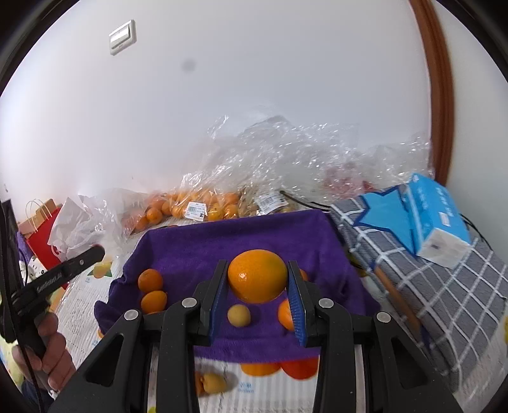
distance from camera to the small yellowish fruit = 20cm
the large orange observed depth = 10cm
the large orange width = 3cm
